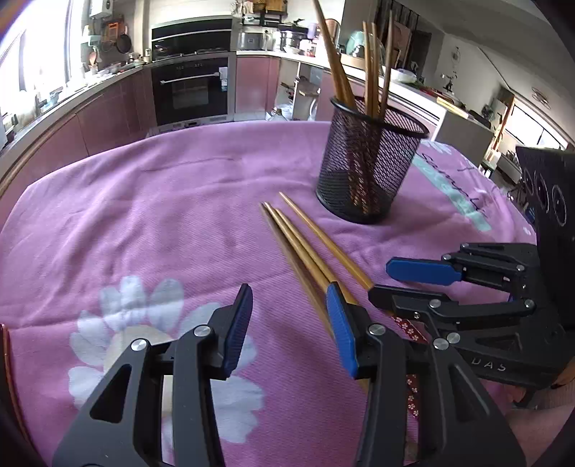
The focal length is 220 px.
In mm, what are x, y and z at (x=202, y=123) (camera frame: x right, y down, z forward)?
(-888, -1110, 1948)

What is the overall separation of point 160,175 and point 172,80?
206.8cm

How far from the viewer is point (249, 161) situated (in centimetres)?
24.0

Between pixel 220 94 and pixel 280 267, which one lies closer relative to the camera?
pixel 280 267

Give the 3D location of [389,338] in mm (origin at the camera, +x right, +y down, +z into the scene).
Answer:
(37, 39, 69)

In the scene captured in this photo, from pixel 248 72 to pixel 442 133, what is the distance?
1.913m

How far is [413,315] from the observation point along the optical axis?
0.336 feet

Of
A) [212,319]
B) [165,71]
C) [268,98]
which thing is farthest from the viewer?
[268,98]

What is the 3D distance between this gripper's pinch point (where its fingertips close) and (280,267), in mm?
26

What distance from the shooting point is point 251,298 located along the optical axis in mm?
117

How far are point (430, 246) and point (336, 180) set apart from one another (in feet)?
0.368

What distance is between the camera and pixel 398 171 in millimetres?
157

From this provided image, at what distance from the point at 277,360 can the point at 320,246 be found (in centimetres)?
9.0

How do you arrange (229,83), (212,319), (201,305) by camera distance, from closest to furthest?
(212,319) → (201,305) → (229,83)

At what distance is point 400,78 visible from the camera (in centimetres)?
76.3

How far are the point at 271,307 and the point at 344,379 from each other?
64 mm

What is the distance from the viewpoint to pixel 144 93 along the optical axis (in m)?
1.412

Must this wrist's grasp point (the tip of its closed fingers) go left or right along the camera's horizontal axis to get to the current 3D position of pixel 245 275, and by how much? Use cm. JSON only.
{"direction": "left", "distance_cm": 2.9}

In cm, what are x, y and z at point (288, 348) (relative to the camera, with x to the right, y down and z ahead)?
(0.0, 6.8, 11.6)

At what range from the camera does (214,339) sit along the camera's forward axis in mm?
73

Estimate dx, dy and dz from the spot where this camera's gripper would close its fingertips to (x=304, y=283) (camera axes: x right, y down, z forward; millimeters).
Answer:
(11, 0, 16)

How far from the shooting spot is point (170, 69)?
1380mm

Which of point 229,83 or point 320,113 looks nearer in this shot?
point 320,113

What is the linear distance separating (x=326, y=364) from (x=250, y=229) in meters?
0.113

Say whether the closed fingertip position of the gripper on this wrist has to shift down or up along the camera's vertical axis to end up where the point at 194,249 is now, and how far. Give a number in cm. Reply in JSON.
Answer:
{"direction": "up", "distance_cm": 2.2}

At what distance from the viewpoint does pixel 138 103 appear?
1.381 meters

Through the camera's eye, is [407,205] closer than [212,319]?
No
